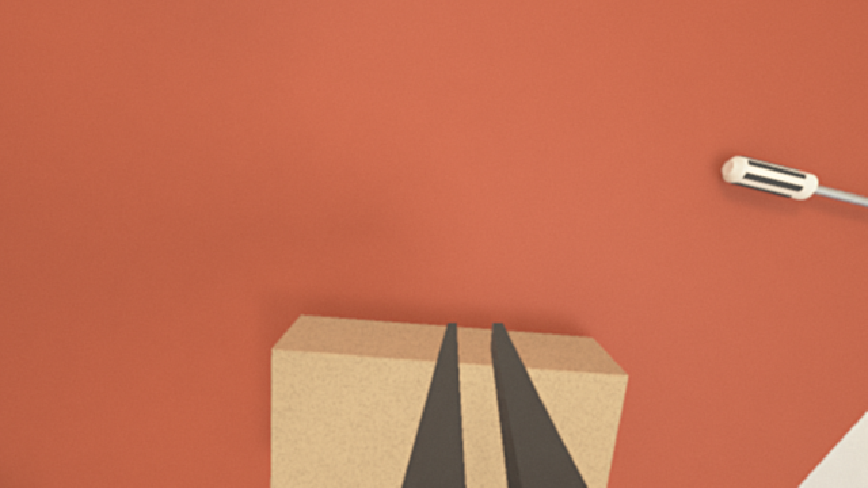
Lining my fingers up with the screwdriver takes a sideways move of 16.7 cm to the right.
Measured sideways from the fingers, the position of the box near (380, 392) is 4.0 cm to the left.
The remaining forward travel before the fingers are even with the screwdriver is 9.9 cm.
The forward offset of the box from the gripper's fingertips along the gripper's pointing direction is 2.7 cm.
